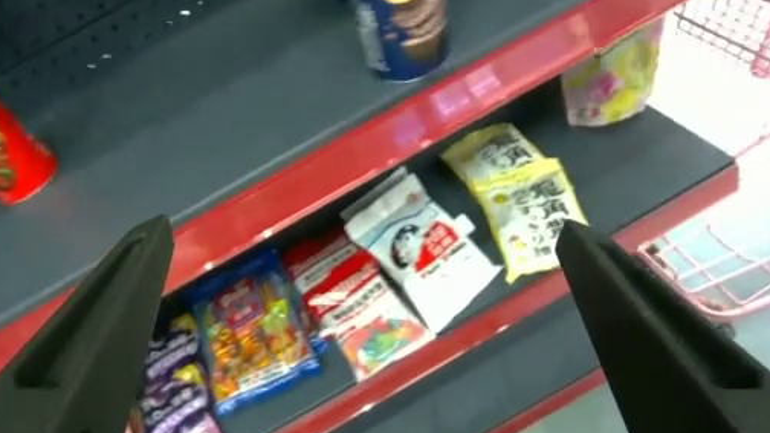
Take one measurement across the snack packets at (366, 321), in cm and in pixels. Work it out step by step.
Real span ≈ 14.1 cm
Endpoints: (338, 283), (396, 360)
Span in pixels = √((396 − 338)² + (360 − 283)²) = 96 px
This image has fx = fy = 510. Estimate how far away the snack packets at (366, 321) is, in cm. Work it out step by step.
Depth = focal length × real span / span in pixels = 510 × 14.1 / 96 = 74.9 cm
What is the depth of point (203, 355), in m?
0.804
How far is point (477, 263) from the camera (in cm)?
73.9
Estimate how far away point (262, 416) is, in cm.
73.1
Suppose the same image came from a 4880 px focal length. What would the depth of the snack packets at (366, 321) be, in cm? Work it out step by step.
Depth = focal length × real span / span in pixels = 4880 × 14.1 / 96 = 716.8 cm
